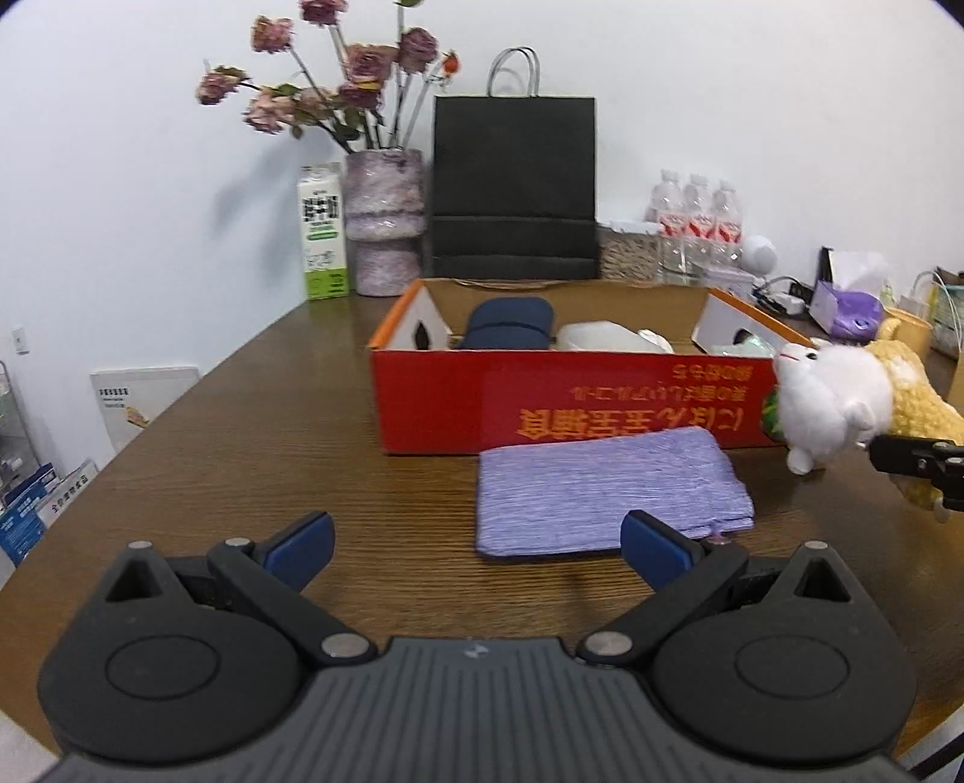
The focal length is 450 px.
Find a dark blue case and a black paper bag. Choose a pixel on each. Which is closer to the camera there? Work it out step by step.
Dark blue case: at (508, 323), depth ≈ 34.4 cm
Black paper bag: at (514, 187), depth ≈ 63.0 cm
Comparison: 34.4 < 63.0
Answer: dark blue case
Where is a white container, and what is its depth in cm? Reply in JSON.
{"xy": [596, 338], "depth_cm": 36.6}
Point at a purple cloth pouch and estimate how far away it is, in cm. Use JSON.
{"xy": [608, 494], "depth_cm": 21.3}
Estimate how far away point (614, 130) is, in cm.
66.7
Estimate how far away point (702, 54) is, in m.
0.577
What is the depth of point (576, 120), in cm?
57.4
